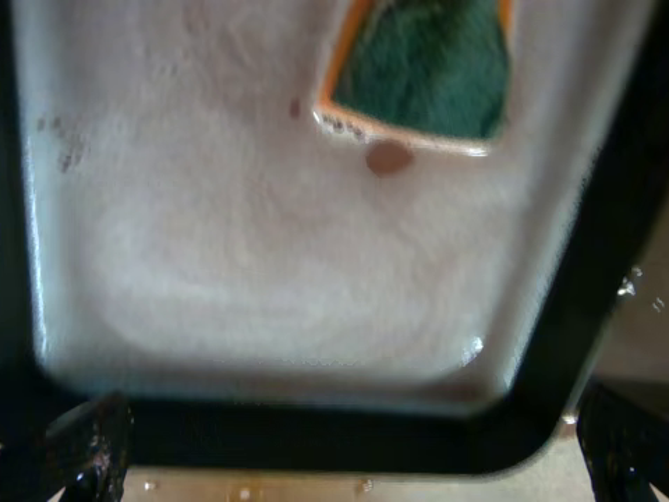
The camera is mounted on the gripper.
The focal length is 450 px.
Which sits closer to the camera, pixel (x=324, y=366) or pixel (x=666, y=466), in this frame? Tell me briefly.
Between pixel (x=324, y=366) and pixel (x=666, y=466), the one that comes first in depth is pixel (x=666, y=466).
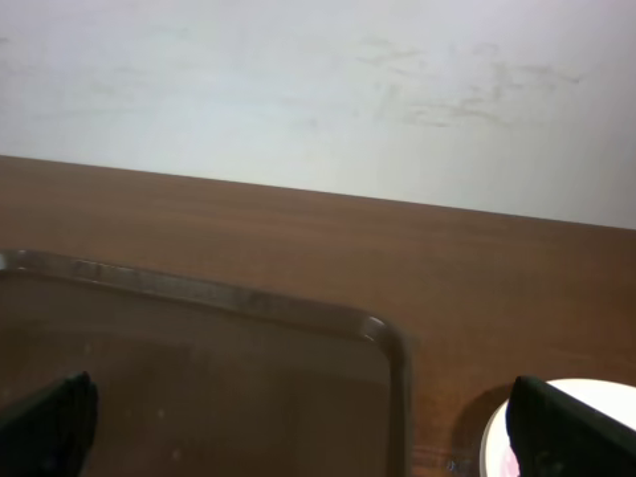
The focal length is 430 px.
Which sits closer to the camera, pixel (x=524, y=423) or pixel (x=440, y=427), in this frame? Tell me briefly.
Between pixel (x=524, y=423) and pixel (x=440, y=427), the one that comes first in depth is pixel (x=524, y=423).
